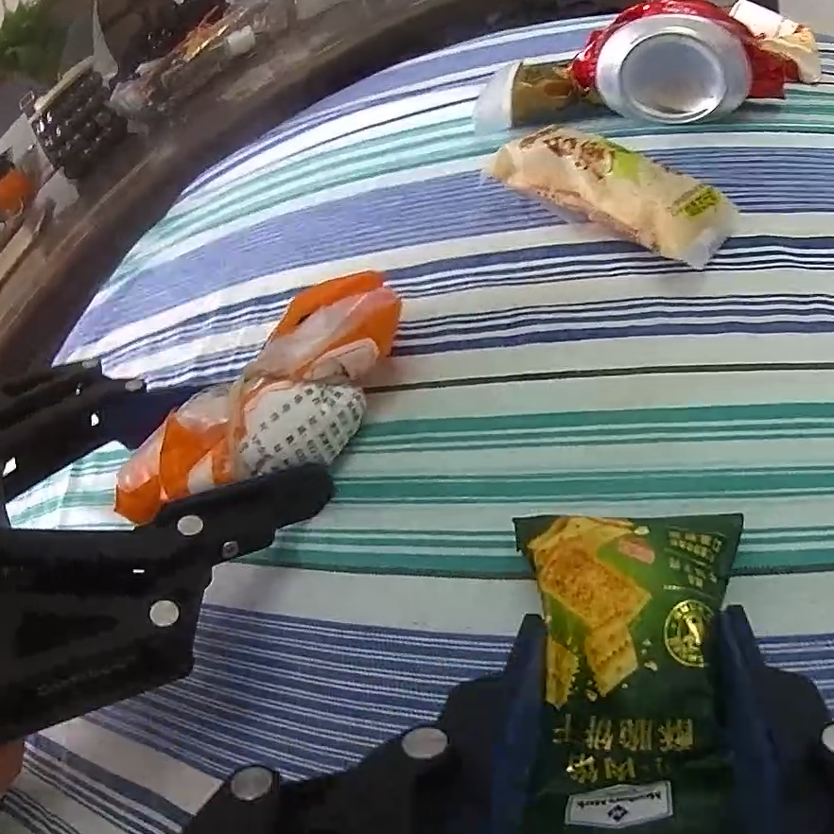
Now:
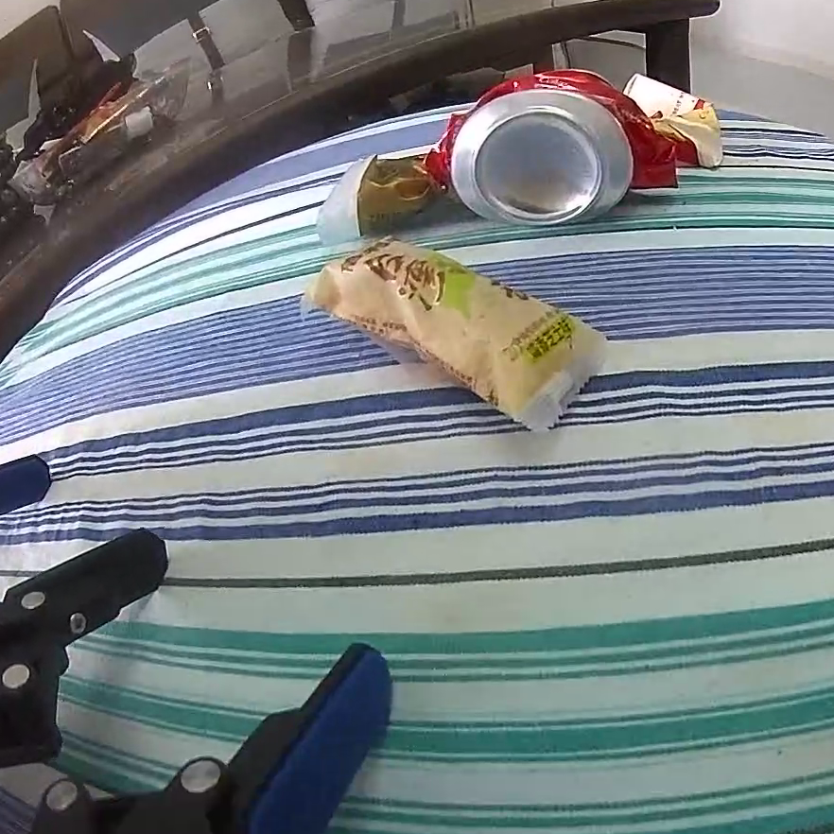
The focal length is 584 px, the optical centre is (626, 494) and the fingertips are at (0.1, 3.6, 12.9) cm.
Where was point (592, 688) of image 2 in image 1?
[738, 447]
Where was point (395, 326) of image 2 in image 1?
[568, 192]
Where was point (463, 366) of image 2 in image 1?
[632, 221]
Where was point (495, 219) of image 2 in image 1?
[632, 117]
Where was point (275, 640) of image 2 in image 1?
[476, 421]
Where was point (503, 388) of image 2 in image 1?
[665, 237]
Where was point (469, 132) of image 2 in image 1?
[612, 47]
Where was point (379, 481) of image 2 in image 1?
[559, 306]
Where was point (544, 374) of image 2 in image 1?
[697, 229]
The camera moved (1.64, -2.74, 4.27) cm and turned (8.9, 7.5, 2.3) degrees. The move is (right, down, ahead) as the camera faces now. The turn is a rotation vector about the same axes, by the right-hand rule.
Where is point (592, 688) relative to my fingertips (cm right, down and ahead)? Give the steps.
In image 1: (738, 447)
Lens distortion: small
With the camera's turn undone = (738, 447) rotated by (-8.9, -7.5, -2.3) degrees = (660, 535)
Shift in y = 535 − 688 = -153 px
Pixels from centre = 535 − 494 = 41 px
Depth = (focal length × move down − pixels from centre × move ahead) / shift = (584 × (-2.74) − 41 × 4.27) / (-153) = (-1600.16 − 175.07) / (-153) = -1775.23 / (-153) = 11.6 cm
Right of the camera = (x − centre x) × depth / focal length = (592 − 626) × 11.6 / 584 = -0.7 cm
Down from the camera = (y − centre y) × depth / focal length = (688 − 494) × 11.6 / 584 = 3.9 cm
From the fingertips = (right, down, depth) − fingertips = (-0.7, 3.9, 11.6) − (0.1, 3.6, 12.9) = (-0.8, 0.3, -1.3) cm
Between the fingers? yes
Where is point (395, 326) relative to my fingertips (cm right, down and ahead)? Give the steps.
In image 1: (568, 192)
Lens distortion: too large to triangulate
Depth ≈ 15.2 cm
Right of the camera ≈ -6.6 cm
Down from the camera ≈ -4.8 cm
From the fingertips = (right, down, depth) − fingertips = (-6.6, -4.8, 15.2) − (0.1, 3.6, 12.9) = (-6.7, -8.4, 2.3) cm
Between the fingers? no
